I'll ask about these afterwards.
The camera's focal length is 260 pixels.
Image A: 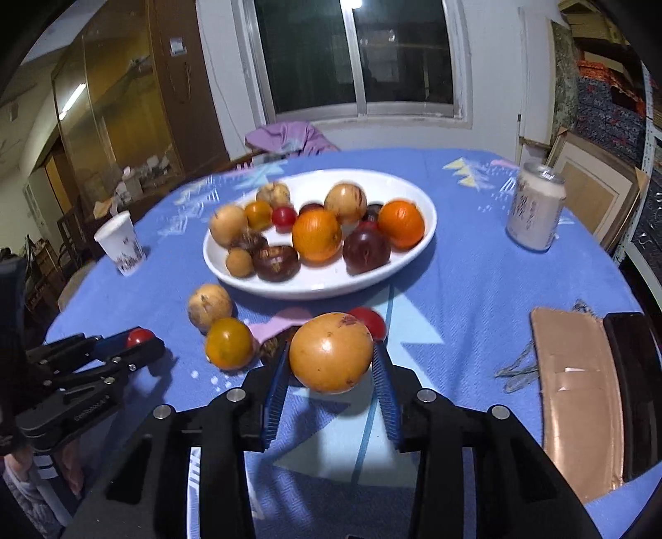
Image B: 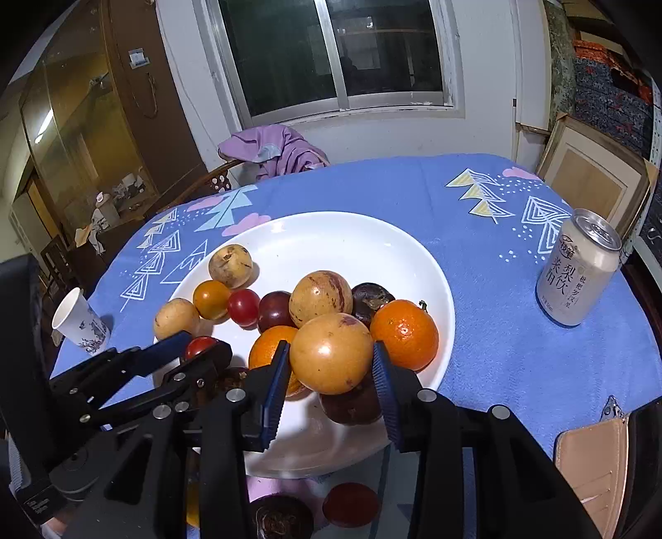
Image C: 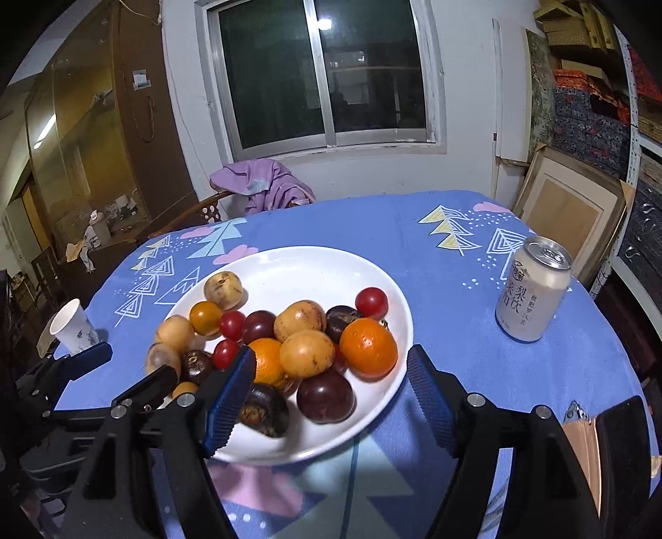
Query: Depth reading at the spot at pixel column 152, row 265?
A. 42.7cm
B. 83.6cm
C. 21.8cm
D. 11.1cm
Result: A.
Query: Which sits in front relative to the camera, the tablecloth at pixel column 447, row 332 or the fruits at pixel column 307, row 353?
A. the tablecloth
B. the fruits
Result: B.
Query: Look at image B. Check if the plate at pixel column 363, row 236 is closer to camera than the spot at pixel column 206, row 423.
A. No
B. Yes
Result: A.
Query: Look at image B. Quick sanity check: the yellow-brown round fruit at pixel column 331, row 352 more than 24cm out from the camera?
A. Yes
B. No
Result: B.
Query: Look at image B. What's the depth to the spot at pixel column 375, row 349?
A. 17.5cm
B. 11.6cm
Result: B.
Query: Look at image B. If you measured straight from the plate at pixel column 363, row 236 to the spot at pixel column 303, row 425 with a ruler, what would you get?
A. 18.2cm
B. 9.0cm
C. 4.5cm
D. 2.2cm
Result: A.
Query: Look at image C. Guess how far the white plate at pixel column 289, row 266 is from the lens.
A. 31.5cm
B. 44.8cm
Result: A.
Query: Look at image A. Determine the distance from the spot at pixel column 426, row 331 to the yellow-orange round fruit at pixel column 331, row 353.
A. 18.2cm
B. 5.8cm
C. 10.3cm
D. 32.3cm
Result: C.
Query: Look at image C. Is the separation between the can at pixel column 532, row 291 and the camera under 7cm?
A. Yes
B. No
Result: B.
